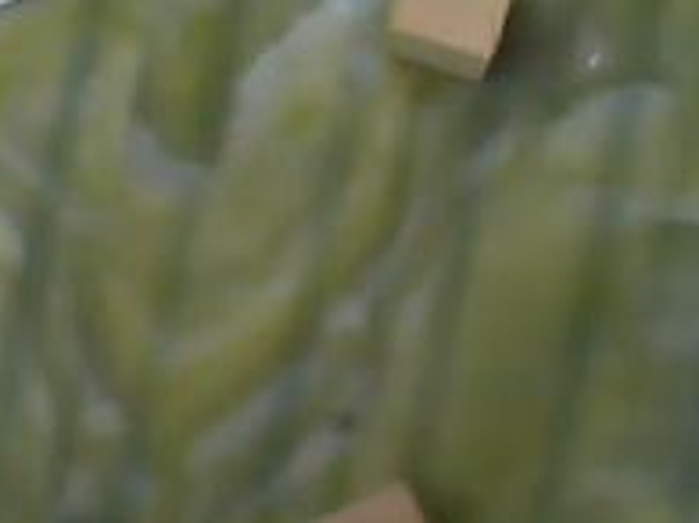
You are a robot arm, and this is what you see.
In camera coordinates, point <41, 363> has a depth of 0.461 meters.
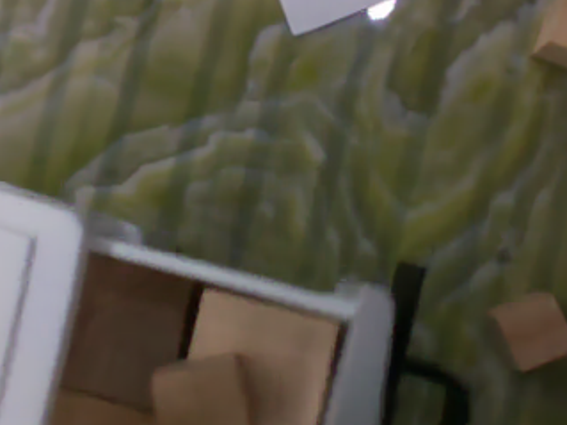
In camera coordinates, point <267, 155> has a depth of 0.436 meters.
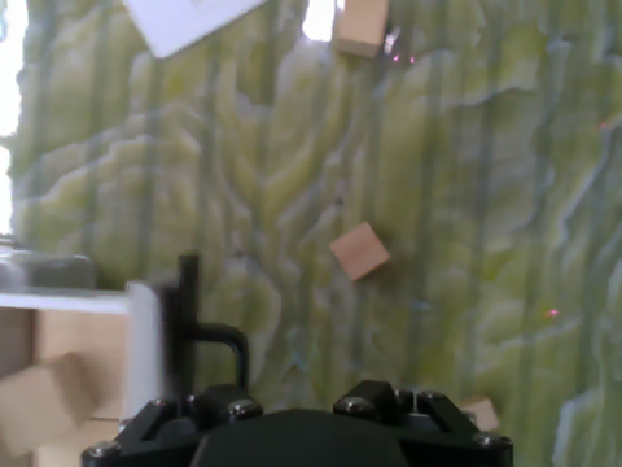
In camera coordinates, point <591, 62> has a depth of 0.412 meters.
